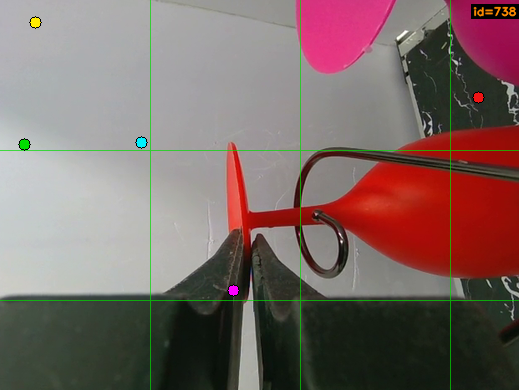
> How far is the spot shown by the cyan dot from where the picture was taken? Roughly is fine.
About 0.36 m
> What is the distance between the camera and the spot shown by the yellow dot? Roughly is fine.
About 0.34 m
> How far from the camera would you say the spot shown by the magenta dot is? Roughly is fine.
About 0.08 m
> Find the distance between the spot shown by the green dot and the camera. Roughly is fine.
About 0.31 m
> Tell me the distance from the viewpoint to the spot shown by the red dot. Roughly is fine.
About 0.41 m
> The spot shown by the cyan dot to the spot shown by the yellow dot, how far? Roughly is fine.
About 0.17 m
